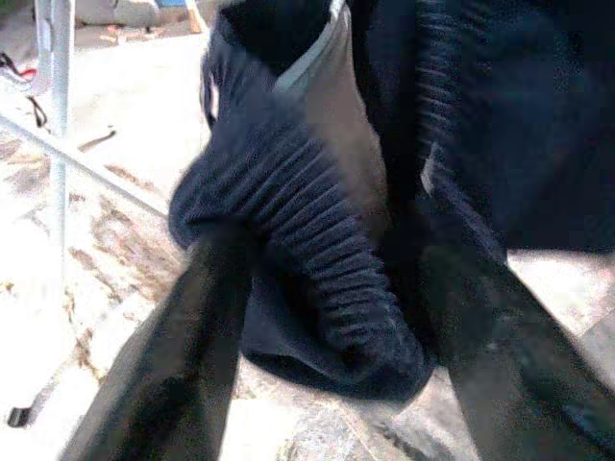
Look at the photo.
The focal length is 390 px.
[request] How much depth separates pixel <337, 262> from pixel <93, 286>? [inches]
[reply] 29.2
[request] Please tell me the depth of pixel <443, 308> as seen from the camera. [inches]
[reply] 3.2
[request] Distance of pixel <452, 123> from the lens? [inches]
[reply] 4.3
